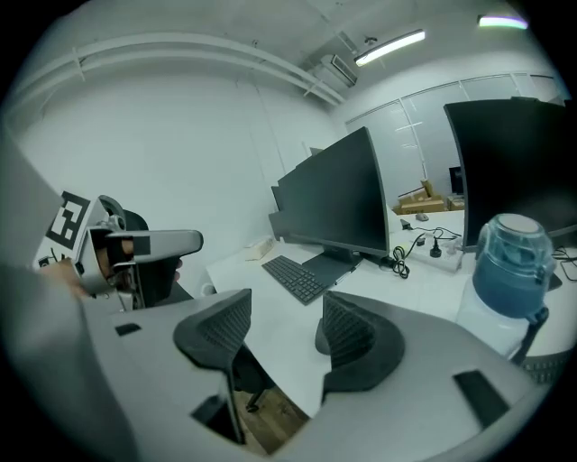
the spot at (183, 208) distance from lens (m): 0.927
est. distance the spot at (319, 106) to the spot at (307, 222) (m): 3.042
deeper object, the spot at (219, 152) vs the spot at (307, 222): spot at (219, 152)
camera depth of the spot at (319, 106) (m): 2.257
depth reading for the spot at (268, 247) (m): 0.979
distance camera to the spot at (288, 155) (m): 1.626
